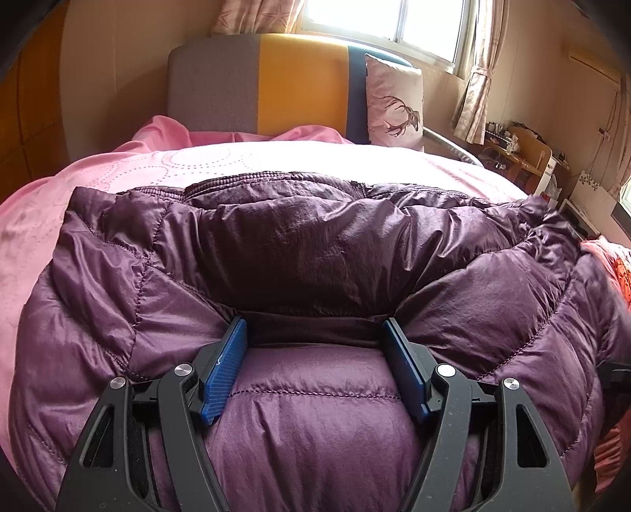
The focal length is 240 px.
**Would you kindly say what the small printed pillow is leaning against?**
The multicoloured headboard

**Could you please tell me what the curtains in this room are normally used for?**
They are normally used to cover a window and block light or give privacy.

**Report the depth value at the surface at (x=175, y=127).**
about 677 mm

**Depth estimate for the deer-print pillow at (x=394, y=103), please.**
about 825 mm

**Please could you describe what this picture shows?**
Two dark gripper jaws with blue pads are at a shiny purple quilted item on a bed with pink bedding, in a room with a bright window and a cluttered desk in the background.

